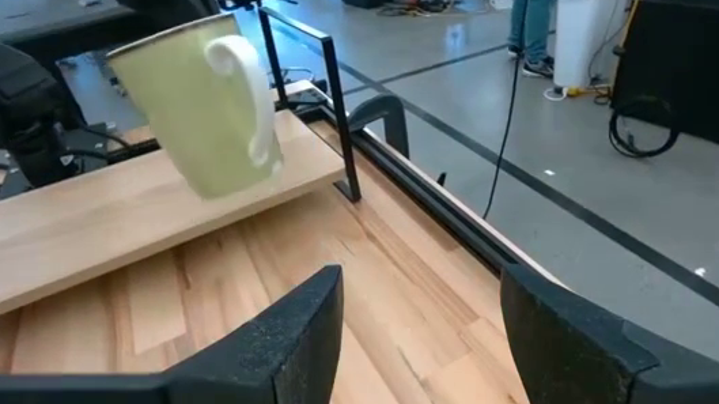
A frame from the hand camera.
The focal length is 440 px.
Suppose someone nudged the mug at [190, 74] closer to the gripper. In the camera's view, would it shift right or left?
right
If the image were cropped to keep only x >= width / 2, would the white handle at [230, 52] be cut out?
yes
